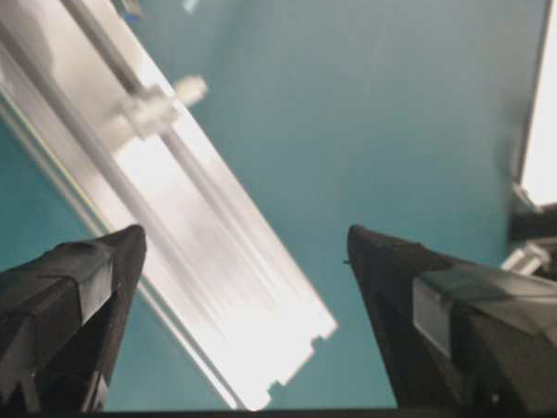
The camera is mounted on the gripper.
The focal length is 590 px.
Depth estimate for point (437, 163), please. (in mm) 365 millimetres
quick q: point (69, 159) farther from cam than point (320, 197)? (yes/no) no
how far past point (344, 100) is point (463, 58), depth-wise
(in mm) 56 millimetres
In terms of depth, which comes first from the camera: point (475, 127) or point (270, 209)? point (270, 209)
